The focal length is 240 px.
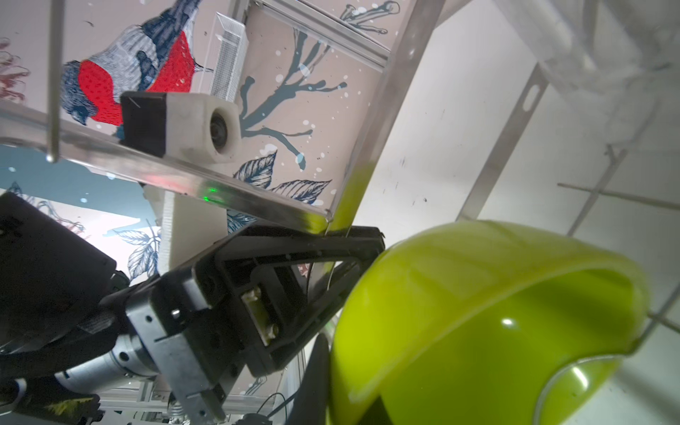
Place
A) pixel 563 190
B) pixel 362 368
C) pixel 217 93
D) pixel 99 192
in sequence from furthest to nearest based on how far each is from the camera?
pixel 99 192, pixel 217 93, pixel 563 190, pixel 362 368

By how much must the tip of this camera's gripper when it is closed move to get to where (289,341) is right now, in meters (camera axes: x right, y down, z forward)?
(-0.023, 0.011, 0.024)

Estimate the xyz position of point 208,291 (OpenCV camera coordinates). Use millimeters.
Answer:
(-58, 34, 105)

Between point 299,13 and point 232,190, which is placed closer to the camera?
point 232,190

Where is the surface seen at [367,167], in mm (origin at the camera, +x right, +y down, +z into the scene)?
(14, -19, 117)

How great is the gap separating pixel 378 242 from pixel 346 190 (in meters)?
0.031

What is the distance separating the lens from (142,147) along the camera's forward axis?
0.369 ft

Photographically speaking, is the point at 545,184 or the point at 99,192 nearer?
the point at 545,184

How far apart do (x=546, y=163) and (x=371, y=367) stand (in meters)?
0.207

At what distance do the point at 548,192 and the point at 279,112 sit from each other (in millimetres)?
570

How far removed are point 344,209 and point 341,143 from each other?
1.833ft

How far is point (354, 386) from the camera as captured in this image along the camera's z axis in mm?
62

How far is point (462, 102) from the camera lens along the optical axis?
291 mm

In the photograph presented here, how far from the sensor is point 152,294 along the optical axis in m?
0.097

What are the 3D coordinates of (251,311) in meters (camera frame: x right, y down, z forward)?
(-0.042, 0.046, 0.115)

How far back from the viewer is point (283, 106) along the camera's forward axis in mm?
604

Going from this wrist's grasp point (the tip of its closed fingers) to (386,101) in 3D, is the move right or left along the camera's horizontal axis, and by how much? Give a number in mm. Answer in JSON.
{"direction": "right", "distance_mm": 23}

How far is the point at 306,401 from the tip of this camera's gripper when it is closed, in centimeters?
3.3

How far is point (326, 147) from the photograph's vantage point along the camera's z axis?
2.132 ft

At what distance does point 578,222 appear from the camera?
0.505 feet

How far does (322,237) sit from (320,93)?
0.575 meters

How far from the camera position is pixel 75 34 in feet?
1.604

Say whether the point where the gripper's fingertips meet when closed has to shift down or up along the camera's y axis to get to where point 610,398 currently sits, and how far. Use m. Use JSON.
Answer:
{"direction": "down", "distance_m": 0.041}

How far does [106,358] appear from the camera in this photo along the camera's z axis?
0.134 meters

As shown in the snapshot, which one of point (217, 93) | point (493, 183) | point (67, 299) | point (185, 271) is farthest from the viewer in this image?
point (217, 93)

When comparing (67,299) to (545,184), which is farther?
(545,184)

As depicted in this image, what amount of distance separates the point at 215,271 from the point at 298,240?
40 mm
